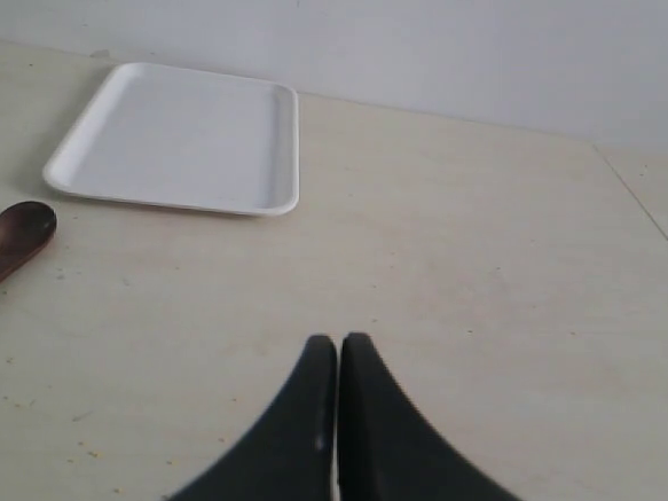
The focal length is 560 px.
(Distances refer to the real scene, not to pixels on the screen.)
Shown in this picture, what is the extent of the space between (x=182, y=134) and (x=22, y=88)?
0.545 ft

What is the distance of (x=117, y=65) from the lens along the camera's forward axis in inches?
23.73

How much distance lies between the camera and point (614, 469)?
328mm

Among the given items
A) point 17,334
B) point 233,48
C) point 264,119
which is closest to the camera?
point 17,334

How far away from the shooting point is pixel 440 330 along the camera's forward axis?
1.278 feet

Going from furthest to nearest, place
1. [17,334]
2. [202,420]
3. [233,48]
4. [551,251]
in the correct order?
[233,48], [551,251], [17,334], [202,420]

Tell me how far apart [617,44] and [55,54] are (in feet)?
2.029

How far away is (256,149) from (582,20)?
1.237 ft

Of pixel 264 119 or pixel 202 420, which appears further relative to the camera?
pixel 264 119

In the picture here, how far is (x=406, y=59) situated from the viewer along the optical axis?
63.3 centimetres

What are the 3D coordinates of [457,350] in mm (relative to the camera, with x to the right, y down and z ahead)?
(82, 66, 379)

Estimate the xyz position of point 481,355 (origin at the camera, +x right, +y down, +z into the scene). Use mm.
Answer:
(98, 70, 378)

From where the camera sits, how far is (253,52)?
63.3cm

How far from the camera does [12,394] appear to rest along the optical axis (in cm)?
29.9

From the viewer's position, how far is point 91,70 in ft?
2.002

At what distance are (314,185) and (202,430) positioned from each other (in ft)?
0.855

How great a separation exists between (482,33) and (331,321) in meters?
0.402

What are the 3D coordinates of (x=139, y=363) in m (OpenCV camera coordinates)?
(-0.110, 0.064, 0.327)

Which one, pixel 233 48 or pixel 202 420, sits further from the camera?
pixel 233 48

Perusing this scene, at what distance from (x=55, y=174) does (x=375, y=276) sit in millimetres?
257

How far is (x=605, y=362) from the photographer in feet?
1.297

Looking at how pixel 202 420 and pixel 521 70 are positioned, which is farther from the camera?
pixel 521 70

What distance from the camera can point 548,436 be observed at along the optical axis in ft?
1.109
